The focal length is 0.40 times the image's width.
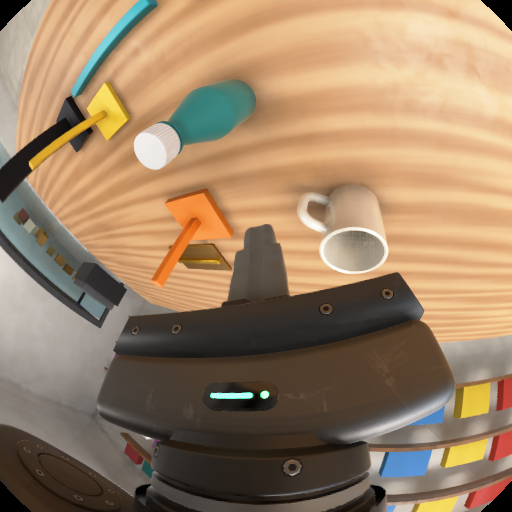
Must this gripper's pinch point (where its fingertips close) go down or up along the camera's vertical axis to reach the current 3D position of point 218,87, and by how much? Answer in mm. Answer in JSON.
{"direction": "up", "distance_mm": 125}

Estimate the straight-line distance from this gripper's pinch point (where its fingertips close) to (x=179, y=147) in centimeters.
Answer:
8.6

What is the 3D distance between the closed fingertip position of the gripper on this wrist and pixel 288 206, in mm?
151

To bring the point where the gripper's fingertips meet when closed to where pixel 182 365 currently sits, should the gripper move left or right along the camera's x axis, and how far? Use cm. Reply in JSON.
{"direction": "left", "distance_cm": 2.6}

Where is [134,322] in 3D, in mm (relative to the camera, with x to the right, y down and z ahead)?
(-51, 28, 73)

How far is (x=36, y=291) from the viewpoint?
166.0 cm

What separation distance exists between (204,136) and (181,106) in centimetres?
3.1

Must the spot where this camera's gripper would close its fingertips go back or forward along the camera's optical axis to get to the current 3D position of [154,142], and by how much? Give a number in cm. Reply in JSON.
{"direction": "back", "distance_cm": 5.5}

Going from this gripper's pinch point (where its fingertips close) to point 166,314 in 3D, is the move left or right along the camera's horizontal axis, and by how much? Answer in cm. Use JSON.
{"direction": "left", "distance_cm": 3.9}

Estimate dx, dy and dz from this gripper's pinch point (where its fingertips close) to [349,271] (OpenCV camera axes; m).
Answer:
(0.107, 0.032, 0.075)

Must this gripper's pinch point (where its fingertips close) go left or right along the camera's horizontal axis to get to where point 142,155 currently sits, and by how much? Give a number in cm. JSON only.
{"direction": "left", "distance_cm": 7.6}

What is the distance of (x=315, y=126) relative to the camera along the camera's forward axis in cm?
18.2

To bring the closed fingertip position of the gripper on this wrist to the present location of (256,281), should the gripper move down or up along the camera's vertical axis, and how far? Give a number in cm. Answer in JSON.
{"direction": "down", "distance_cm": 2.6}

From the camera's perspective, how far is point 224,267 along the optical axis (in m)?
0.470

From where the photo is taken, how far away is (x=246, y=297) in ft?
0.290

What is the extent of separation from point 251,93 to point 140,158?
13.3 centimetres

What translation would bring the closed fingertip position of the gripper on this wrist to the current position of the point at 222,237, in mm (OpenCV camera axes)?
(-65, -20, 215)

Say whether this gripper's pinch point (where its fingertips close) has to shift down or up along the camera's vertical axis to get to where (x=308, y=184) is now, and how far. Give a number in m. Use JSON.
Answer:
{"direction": "up", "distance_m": 0.077}

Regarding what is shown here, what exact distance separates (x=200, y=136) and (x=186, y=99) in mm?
36

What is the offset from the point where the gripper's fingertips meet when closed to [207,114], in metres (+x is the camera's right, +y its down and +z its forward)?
(-0.039, -0.089, -0.030)
